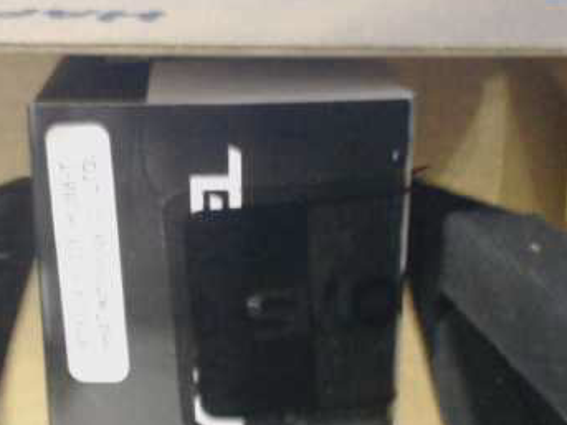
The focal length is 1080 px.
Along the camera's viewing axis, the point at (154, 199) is one hundred thirty-two millimetres out.
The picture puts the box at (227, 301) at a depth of one hundred thirty-seven millimetres.
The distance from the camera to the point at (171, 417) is one hundred forty-three millimetres.
